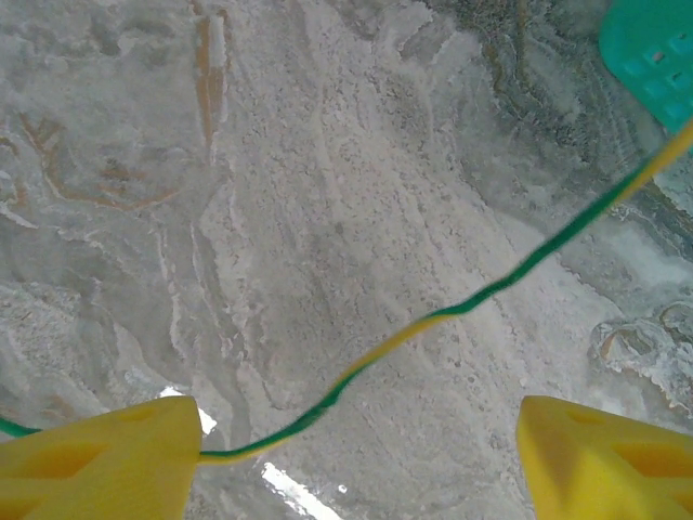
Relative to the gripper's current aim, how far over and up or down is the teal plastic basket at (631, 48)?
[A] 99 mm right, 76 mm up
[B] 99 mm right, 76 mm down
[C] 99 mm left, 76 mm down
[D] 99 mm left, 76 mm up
[A] 99 mm right, 76 mm up

